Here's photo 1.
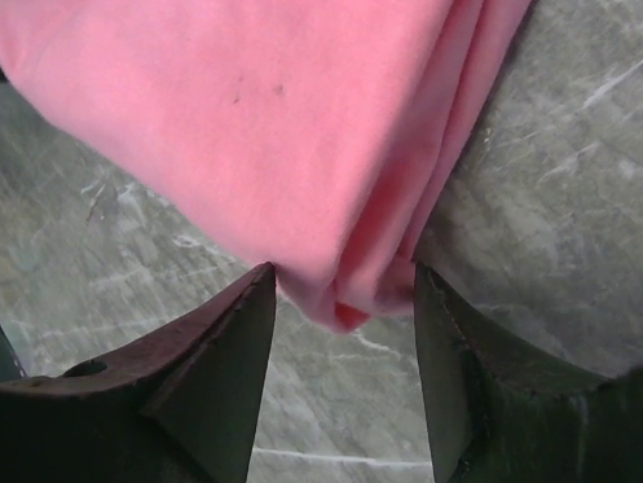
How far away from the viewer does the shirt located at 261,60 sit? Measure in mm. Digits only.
142

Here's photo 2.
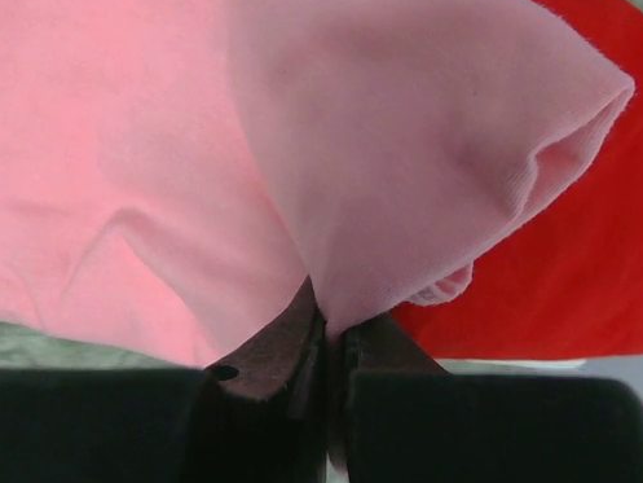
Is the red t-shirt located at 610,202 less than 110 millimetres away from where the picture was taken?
nope

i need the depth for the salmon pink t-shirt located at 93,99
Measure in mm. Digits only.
192

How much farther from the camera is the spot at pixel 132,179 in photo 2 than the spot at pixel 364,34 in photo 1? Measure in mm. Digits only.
72

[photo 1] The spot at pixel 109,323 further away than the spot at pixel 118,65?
yep

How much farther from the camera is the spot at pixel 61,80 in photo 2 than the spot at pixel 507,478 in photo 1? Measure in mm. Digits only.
130

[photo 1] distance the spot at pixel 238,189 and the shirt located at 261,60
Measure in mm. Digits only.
37

